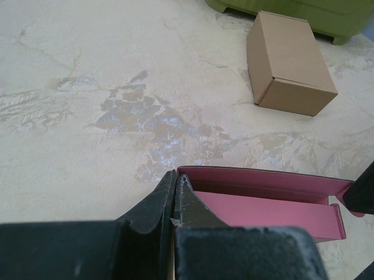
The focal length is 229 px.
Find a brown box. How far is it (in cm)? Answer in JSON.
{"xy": [289, 61], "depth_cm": 31.7}
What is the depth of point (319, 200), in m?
0.177
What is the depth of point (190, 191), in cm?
11.1
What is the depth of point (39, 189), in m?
0.215
